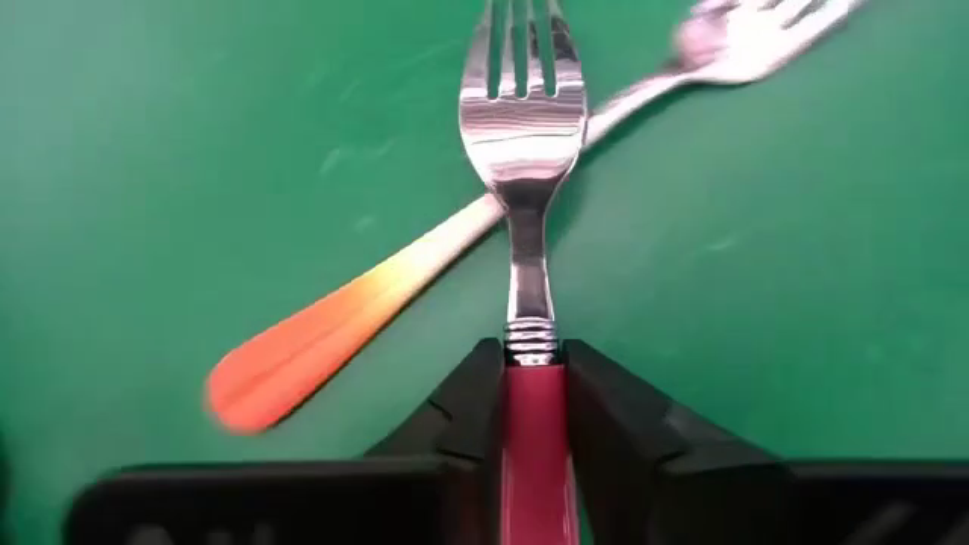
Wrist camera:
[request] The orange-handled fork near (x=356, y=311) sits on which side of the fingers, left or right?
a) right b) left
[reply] b
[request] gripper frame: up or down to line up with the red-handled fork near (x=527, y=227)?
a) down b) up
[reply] b
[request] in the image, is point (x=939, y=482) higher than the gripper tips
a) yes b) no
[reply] b
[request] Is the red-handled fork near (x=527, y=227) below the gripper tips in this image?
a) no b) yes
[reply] a
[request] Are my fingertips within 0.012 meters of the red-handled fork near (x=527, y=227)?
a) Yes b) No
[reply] b
